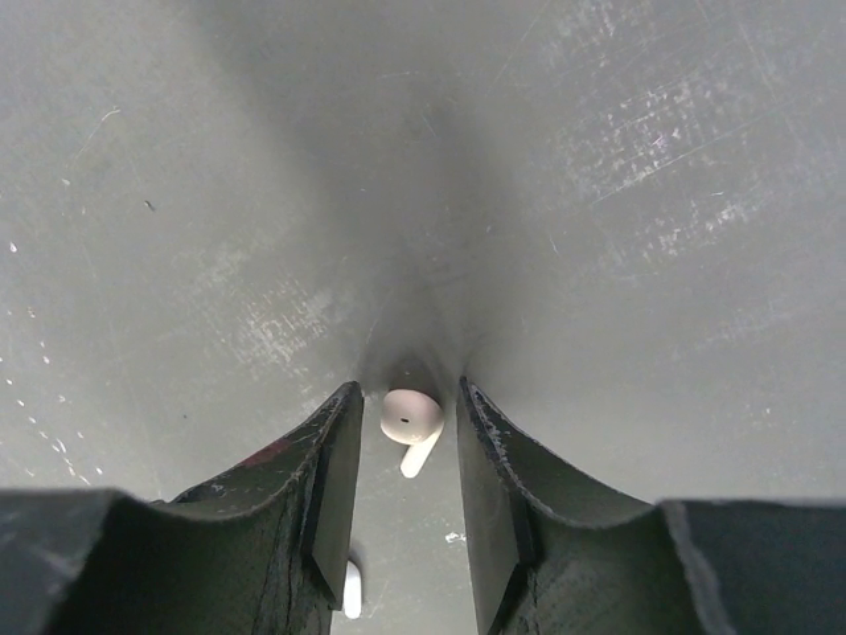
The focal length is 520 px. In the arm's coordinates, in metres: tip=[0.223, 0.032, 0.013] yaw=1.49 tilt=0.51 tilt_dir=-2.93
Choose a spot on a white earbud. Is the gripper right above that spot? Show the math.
White earbud: at (413, 416)
Going straight down, the gripper lands at: (409, 392)
Error right in the picture ≈ 0.001 m
Error up in the picture ≈ -0.006 m
Picture right, in the arm's axes = (cos(yaw), sin(yaw)) = (cos(1.49), sin(1.49)) = (0.081, 0.997)
Picture up, in the arm's axes = (-sin(yaw), cos(yaw)) = (-0.997, 0.081)
Move = error right × picture right + error up × picture up = 0.001 × (0.081, 0.997) + (-0.006) × (-0.997, 0.081) = (0.006, 0.001) m
Goal = tip + move = (0.223, 0.032) + (0.006, 0.001) = (0.229, 0.033) m
Distance to move = √(0.006² + 0.001²) = 0.006 m
Lined up (within 0.02 m)? 0.006 < 0.02, so yes
